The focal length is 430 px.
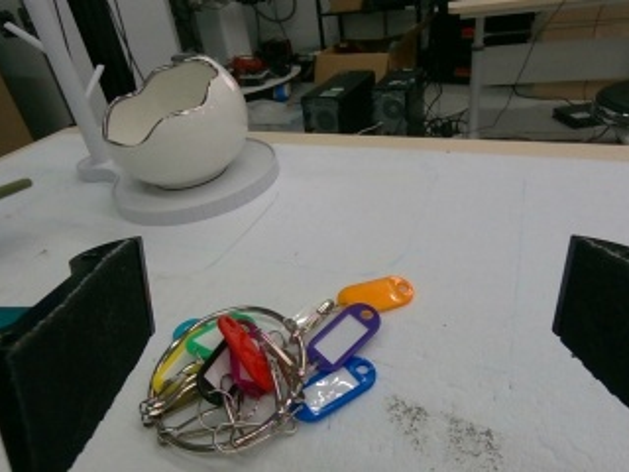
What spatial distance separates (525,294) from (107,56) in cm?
151.3

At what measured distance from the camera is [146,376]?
234 mm

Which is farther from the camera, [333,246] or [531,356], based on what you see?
[333,246]

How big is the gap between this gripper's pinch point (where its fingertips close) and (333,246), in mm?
202

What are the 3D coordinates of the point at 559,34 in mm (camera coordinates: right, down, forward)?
(1134, -935, 1985)

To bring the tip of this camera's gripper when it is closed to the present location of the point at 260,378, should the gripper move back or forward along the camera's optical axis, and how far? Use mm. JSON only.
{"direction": "forward", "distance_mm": 92}

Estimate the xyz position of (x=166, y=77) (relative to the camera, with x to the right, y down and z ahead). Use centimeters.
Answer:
(-15.0, -16.0, 42.7)

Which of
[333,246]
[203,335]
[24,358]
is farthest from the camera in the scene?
[333,246]

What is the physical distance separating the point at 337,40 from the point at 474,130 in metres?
1.59

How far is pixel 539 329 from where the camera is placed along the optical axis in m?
0.23

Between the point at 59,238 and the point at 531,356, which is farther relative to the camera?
the point at 59,238

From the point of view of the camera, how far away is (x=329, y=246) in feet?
1.03

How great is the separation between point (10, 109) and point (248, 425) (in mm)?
2071

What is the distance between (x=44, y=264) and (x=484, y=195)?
1.192 feet

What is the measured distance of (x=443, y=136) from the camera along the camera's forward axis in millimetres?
1984

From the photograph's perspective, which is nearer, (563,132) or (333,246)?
(333,246)

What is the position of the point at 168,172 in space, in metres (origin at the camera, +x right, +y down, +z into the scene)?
(-0.126, -0.055, 0.365)

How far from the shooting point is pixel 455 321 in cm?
24.0

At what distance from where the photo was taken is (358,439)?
19.1 centimetres

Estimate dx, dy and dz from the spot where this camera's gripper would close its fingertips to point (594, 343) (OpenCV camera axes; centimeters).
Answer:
(4.6, 1.4, -3.1)

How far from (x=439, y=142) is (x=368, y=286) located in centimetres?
25.7

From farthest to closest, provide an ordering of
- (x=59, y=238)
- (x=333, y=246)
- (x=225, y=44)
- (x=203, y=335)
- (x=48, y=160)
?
(x=225, y=44) → (x=48, y=160) → (x=59, y=238) → (x=333, y=246) → (x=203, y=335)

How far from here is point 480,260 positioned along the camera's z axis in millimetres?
280

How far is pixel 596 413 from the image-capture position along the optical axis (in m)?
0.19

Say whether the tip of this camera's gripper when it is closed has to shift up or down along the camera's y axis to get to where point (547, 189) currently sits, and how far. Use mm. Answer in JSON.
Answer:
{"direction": "up", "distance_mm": 43}

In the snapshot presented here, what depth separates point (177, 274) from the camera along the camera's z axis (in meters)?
0.31

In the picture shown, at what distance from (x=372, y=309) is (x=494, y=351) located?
0.215ft
